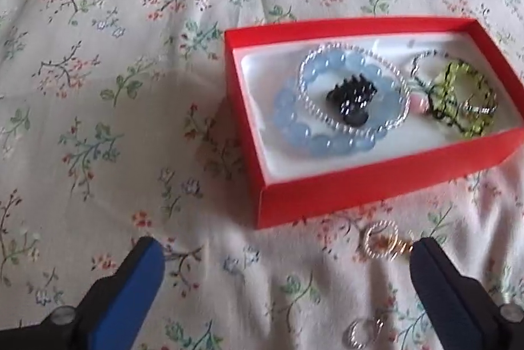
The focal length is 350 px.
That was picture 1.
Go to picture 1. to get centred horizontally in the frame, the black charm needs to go left.
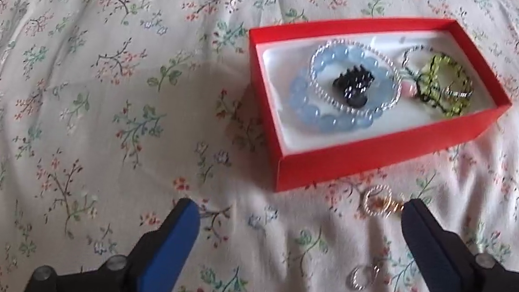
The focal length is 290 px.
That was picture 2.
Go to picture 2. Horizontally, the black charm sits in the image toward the right.
